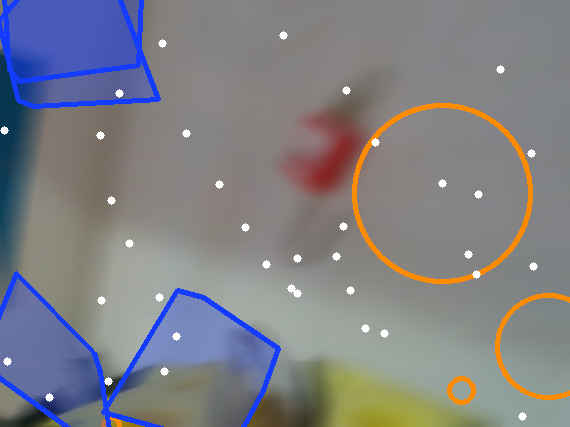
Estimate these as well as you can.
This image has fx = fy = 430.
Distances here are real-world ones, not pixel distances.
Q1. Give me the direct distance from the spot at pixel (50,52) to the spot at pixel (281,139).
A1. 0.528 m

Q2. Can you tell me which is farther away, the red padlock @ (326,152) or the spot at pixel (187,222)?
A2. the spot at pixel (187,222)

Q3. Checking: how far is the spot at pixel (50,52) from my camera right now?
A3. 0.676 m

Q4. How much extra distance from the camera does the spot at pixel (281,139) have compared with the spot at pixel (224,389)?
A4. 0.283 m

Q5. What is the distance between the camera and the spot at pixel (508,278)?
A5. 0.210 m

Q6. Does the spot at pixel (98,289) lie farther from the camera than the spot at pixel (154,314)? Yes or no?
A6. yes

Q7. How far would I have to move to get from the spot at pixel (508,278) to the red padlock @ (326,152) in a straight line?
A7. 0.136 m

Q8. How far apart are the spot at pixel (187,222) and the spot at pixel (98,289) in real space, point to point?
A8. 0.314 m

